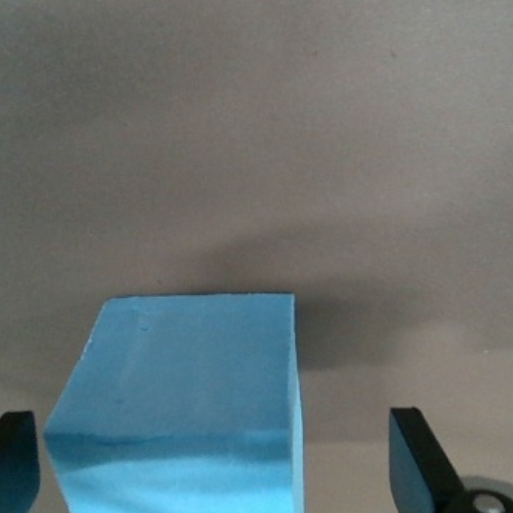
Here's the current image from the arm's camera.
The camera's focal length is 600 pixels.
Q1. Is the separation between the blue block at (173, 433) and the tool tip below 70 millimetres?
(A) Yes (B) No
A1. (A)

